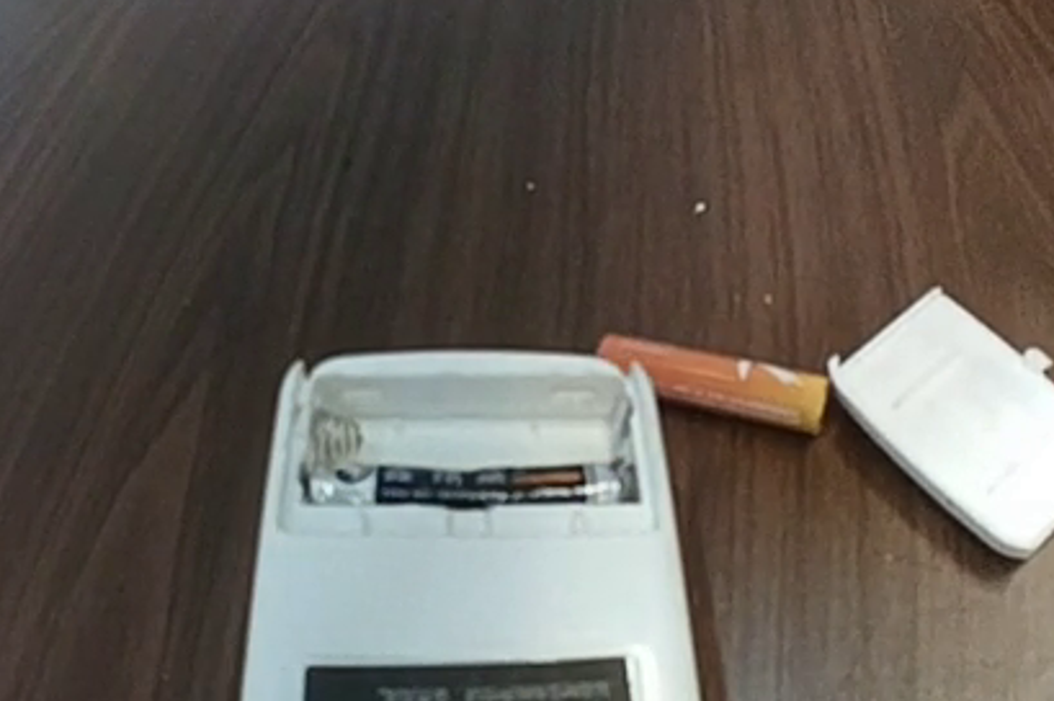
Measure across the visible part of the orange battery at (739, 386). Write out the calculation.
True size: about 4.2 cm
Edges: (600, 353), (823, 406)
Size in the image = sqrt((823 - 600)^2 + (406 - 353)^2) = 229 px
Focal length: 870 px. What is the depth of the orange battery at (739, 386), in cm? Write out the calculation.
Depth = focal length * true size / size in the image = 870 * 4.2 / 229 = 16.0 cm
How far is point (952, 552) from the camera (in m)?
0.126
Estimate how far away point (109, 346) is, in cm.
22.1
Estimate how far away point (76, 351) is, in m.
0.225
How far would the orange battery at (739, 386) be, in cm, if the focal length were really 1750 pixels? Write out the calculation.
Depth = focal length * true size / size in the image = 1750 * 4.2 / 229 = 32.1 cm
